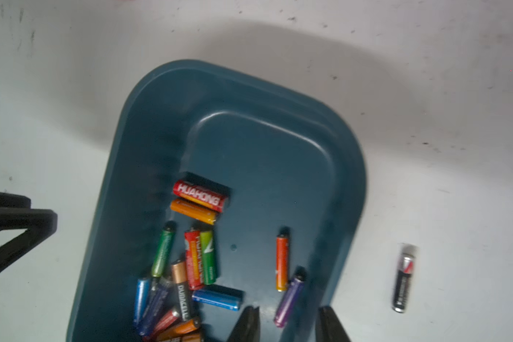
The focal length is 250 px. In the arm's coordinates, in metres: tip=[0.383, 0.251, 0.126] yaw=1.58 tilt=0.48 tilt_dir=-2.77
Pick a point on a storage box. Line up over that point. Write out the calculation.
Storage box: at (271, 141)
Going straight down, the gripper lands at: (306, 243)
Error right in the image ~ -0.030 m
Error up in the image ~ 0.080 m
Image right, in the arm's axes = (cos(yaw), sin(yaw)) = (cos(1.58), sin(1.58)) = (-0.009, 1.000)
Image up, in the arm's axes = (-sin(yaw), cos(yaw)) = (-1.000, -0.009)
Move = error right * image right + error up * image up = -0.030 * (-0.009, 1.000) + 0.080 * (-1.000, -0.009) = (-0.080, -0.031) m
Goal = tip + move = (0.383, 0.251) + (-0.080, -0.031) = (0.303, 0.220) m
Distance to move = sqrt((-0.080)**2 + (-0.031)**2) = 0.086 m
Already lined up (within 0.02 m)? 0.086 >= 0.02, so no
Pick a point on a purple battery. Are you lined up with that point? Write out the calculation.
Purple battery: at (289, 296)
Going straight down, the gripper lands at: (306, 243)
Error right in the image ~ -0.013 m
Error up in the image ~ -0.041 m
Image right, in the arm's axes = (cos(yaw), sin(yaw)) = (cos(1.58), sin(1.58)) = (-0.009, 1.000)
Image up, in the arm's axes = (-sin(yaw), cos(yaw)) = (-1.000, -0.009)
Move = error right * image right + error up * image up = -0.013 * (-0.009, 1.000) + (-0.041) * (-1.000, -0.009) = (0.041, -0.013) m
Goal = tip + move = (0.383, 0.251) + (0.041, -0.013) = (0.424, 0.238) m
Distance to move = sqrt(0.041**2 + (-0.013)**2) = 0.043 m
Lined up (within 0.02 m)? 0.043 >= 0.02, so no
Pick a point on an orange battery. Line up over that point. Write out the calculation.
Orange battery: at (282, 262)
Going straight down, the gripper lands at: (306, 243)
Error right in the image ~ -0.020 m
Error up in the image ~ -0.014 m
Image right, in the arm's axes = (cos(yaw), sin(yaw)) = (cos(1.58), sin(1.58)) = (-0.009, 1.000)
Image up, in the arm's axes = (-sin(yaw), cos(yaw)) = (-1.000, -0.009)
Move = error right * image right + error up * image up = -0.020 * (-0.009, 1.000) + (-0.014) * (-1.000, -0.009) = (0.014, -0.020) m
Goal = tip + move = (0.383, 0.251) + (0.014, -0.020) = (0.397, 0.231) m
Distance to move = sqrt(0.014**2 + (-0.020)**2) = 0.024 m
Already lined up (within 0.02 m)? 0.024 >= 0.02, so no
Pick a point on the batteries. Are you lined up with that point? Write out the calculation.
Batteries: at (194, 262)
Going straight down, the gripper lands at: (306, 243)
Error right in the image ~ -0.096 m
Error up in the image ~ -0.017 m
Image right, in the arm's axes = (cos(yaw), sin(yaw)) = (cos(1.58), sin(1.58)) = (-0.009, 1.000)
Image up, in the arm's axes = (-sin(yaw), cos(yaw)) = (-1.000, -0.009)
Move = error right * image right + error up * image up = -0.096 * (-0.009, 1.000) + (-0.017) * (-1.000, -0.009) = (0.018, -0.096) m
Goal = tip + move = (0.383, 0.251) + (0.018, -0.096) = (0.401, 0.155) m
Distance to move = sqrt(0.018**2 + (-0.096)**2) = 0.098 m
Lined up (within 0.02 m)? 0.098 >= 0.02, so no
